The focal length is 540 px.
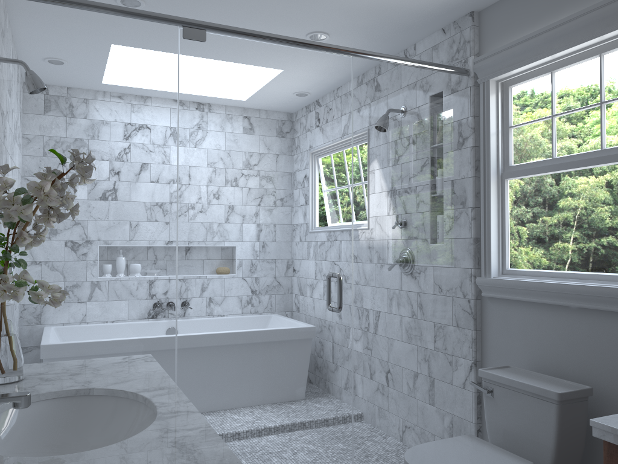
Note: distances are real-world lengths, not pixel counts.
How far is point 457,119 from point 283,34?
3.85 m

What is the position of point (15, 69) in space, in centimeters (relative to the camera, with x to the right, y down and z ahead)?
(-340, -189, 621)

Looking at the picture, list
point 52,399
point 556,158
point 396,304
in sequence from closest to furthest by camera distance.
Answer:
point 52,399, point 556,158, point 396,304

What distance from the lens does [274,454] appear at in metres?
4.44

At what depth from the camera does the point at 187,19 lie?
2.23 meters

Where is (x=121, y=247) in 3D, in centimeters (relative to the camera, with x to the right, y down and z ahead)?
(-217, 18, 620)

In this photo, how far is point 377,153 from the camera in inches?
256

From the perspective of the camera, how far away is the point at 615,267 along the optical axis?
1269 cm

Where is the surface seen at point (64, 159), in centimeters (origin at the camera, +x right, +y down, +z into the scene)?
(-75, -22, 163)

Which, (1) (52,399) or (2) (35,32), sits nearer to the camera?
(1) (52,399)

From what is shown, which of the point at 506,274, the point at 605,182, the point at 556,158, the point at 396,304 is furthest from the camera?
the point at 605,182

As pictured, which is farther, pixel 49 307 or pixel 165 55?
pixel 165 55

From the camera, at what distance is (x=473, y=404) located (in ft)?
9.22

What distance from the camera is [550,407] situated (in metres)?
2.10

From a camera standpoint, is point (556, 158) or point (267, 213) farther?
point (267, 213)

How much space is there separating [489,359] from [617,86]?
13.5 meters

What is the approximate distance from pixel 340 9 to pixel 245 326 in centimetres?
404

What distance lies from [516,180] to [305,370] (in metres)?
11.0

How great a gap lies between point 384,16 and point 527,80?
84cm

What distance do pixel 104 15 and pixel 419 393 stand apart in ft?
17.5

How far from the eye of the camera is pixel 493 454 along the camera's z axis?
2135mm

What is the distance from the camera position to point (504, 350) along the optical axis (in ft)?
8.78

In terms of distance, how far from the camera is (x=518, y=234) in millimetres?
14183
